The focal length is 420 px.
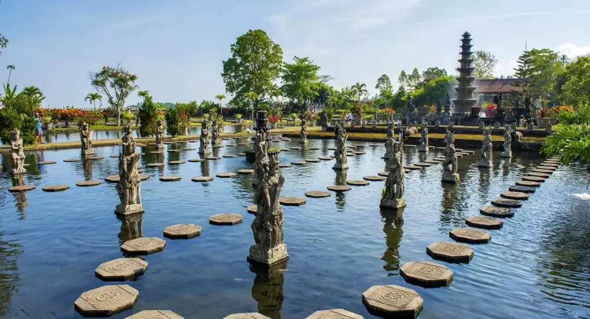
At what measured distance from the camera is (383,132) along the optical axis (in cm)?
4444

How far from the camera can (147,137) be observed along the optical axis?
1617 inches

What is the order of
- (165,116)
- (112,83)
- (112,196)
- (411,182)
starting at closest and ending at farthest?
(112,196)
(411,182)
(165,116)
(112,83)

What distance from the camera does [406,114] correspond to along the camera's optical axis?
71.1 metres

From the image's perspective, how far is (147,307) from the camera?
776cm

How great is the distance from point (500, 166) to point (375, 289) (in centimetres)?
1938

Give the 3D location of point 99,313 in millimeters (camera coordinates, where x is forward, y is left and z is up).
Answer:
(7477, 3456, -2709)

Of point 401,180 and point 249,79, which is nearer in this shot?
point 401,180

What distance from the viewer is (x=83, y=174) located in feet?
70.4

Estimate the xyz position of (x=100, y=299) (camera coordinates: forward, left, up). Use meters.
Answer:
(7.88, 3.61, -2.59)

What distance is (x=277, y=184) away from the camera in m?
9.48

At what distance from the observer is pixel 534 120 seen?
4512cm

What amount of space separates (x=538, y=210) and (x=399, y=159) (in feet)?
16.6

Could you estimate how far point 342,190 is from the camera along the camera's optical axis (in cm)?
1750

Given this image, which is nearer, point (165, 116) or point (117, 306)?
point (117, 306)

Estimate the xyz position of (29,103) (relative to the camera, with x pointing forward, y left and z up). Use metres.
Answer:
(52.34, 32.83, 6.95)

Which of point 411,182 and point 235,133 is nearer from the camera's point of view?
point 411,182

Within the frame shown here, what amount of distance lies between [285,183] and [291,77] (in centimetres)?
6186

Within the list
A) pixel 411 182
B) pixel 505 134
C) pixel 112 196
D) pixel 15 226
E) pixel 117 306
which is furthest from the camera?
pixel 505 134

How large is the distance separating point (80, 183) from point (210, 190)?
5947 mm

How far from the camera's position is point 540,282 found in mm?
8797

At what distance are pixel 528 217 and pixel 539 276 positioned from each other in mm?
5000

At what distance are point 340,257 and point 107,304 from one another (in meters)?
5.14
